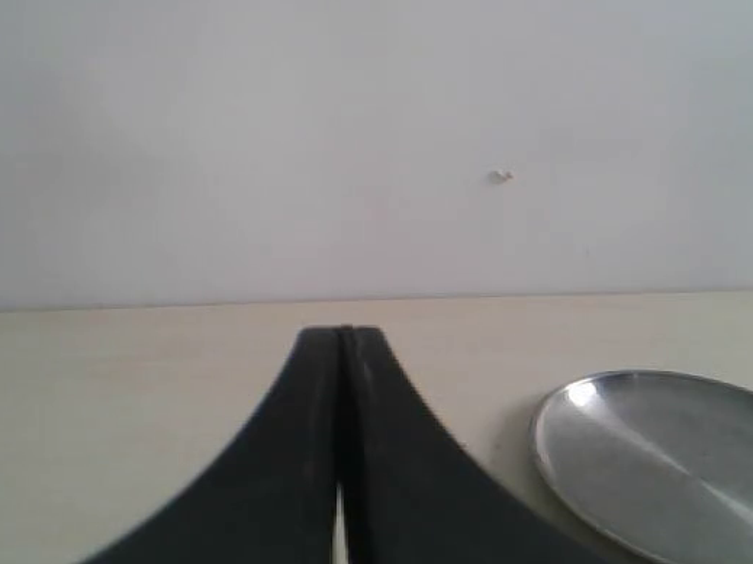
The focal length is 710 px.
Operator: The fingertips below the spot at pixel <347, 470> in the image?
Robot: No.
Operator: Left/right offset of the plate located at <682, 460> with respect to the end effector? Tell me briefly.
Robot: About 0.216 meters to the right.
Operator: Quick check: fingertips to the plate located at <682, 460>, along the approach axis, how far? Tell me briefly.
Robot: Looks like 0.267 meters.
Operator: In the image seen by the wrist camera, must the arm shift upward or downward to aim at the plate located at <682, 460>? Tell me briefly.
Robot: Direction: down.
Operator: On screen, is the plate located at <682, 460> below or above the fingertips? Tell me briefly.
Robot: The plate located at <682, 460> appears below the fingertips in the image.
